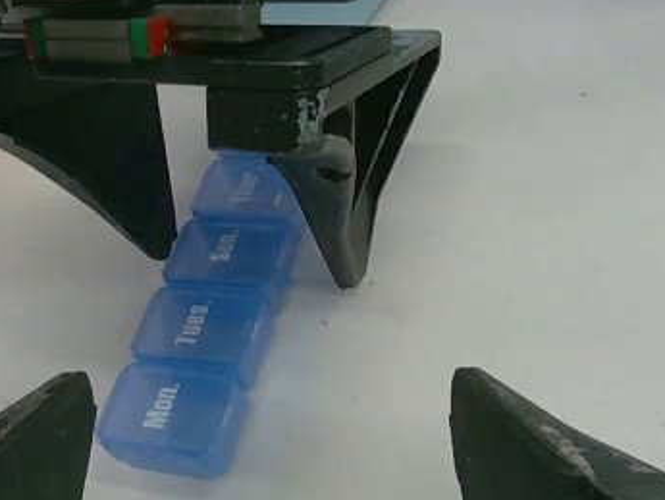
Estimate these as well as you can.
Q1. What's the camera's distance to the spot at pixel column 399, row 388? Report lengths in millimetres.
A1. 222 mm

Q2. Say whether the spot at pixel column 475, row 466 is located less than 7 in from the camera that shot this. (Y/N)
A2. Y

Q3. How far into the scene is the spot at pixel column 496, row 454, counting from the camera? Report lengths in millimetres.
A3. 116 mm

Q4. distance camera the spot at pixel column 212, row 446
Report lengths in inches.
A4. 7.8 in

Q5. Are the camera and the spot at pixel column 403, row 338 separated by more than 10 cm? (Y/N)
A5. Y

